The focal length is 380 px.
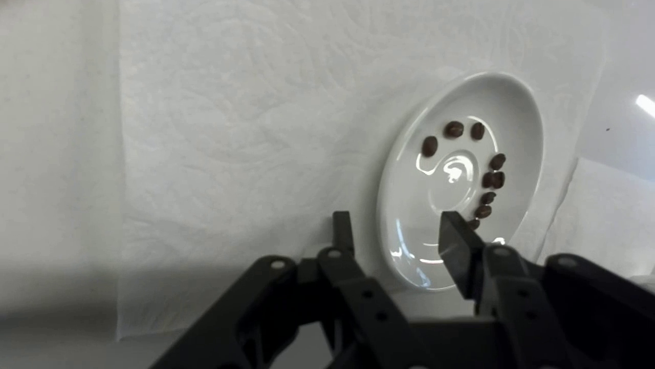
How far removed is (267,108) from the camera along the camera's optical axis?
0.140m

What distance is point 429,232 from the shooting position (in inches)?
7.76

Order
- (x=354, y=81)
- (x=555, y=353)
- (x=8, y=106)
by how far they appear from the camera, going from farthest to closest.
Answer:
(x=354, y=81) → (x=8, y=106) → (x=555, y=353)

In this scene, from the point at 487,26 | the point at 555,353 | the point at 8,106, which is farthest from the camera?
the point at 487,26

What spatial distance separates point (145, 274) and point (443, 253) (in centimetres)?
12.0

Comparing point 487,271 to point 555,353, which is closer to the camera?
point 555,353

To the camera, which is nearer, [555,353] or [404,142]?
[555,353]

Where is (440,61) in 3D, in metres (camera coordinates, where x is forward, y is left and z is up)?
(0.174, -0.051, 0.059)

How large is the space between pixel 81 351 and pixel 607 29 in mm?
322

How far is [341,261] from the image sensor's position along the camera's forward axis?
0.122 meters

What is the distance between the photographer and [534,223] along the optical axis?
10.35 inches

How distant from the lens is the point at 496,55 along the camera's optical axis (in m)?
0.191

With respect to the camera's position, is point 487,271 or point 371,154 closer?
point 487,271

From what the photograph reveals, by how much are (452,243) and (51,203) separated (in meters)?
0.143

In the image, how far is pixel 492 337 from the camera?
90 millimetres

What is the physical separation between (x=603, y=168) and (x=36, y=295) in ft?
1.159

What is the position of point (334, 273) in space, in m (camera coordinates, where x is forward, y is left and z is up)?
(0.114, -0.001, -0.026)

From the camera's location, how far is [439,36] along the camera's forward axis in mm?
169

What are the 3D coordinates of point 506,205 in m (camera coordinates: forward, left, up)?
(0.218, -0.102, -0.010)

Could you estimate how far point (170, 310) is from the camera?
0.477ft

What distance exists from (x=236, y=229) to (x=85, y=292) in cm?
5.4

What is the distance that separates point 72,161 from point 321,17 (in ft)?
0.318

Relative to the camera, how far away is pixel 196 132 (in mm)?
129
